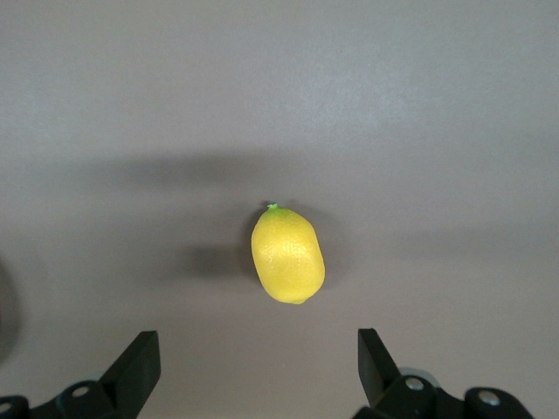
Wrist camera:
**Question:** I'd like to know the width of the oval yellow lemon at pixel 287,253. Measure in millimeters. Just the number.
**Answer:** 58

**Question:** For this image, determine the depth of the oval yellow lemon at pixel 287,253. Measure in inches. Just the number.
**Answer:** 10.8

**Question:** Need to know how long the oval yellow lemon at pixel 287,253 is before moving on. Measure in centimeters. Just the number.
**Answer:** 9.1

